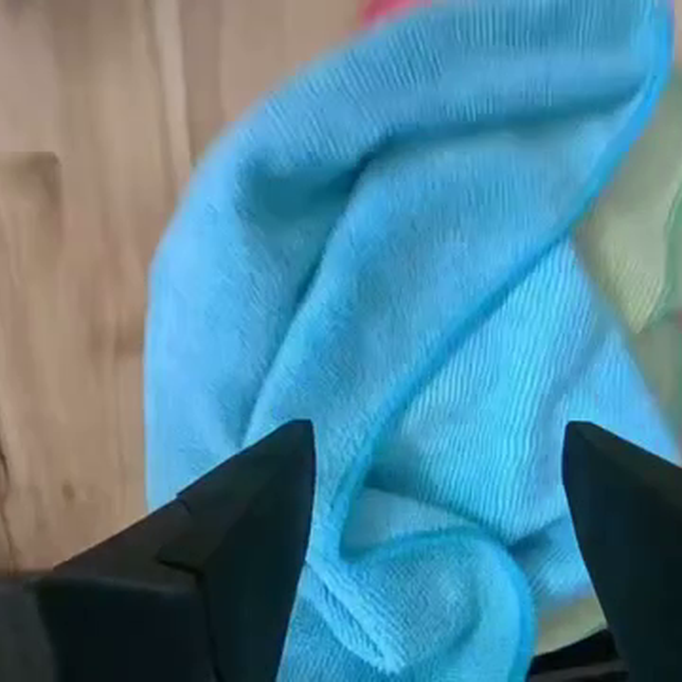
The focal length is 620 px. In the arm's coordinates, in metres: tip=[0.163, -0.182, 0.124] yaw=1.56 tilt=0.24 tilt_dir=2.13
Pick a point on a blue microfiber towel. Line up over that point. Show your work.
Blue microfiber towel: at (379, 309)
Going straight down, the gripper lands at: (381, 364)
Gap right in the image: about 0.001 m
Gap up in the image: about 0.014 m
Image right, in the arm's axes = (cos(yaw), sin(yaw)) = (cos(1.56), sin(1.56)) = (0.011, 1.000)
Image up, in the arm's axes = (-sin(yaw), cos(yaw)) = (-1.000, 0.011)
Move = gap right * image right + gap up * image up = 0.001 * (0.011, 1.000) + 0.014 * (-1.000, 0.011) = (-0.014, 0.001) m
New position = tip + move = (0.163, -0.182) + (-0.014, 0.001) = (0.149, -0.181) m
Distance to move = sqrt((-0.014)^2 + 0.001^2) = 0.014 m
Lined up before moving (within 0.02 m)? 0.014 < 0.02, so yes
